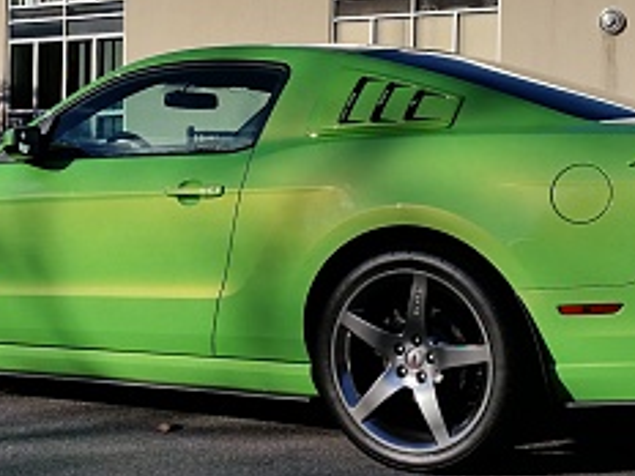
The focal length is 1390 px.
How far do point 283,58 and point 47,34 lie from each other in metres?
26.1

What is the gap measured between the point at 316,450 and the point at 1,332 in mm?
1430

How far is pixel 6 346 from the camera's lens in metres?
5.69

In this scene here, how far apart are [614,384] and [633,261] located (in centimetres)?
40

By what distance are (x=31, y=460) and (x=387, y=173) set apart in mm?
1630

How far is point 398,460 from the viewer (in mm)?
4799

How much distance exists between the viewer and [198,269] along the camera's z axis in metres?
5.17

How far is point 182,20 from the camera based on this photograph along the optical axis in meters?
28.1

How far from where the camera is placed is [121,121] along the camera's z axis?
5.63m

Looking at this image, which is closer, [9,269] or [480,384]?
[480,384]

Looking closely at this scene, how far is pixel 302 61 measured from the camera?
527 cm

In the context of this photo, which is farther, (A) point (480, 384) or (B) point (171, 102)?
(B) point (171, 102)

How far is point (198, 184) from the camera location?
17.0ft

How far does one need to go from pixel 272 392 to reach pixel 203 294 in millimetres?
441

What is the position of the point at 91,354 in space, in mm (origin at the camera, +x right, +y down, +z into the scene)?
(-884, 454, 5444)

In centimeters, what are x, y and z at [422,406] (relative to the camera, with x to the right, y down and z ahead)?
(35, 57, 476)

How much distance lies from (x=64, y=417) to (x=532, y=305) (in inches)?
86.6

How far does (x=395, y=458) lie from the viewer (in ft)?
15.8

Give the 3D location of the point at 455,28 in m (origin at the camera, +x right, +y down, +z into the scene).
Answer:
(2.46, -3.73, 24.68)

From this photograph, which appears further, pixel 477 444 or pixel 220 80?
pixel 220 80

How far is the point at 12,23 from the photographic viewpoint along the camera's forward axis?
31126mm
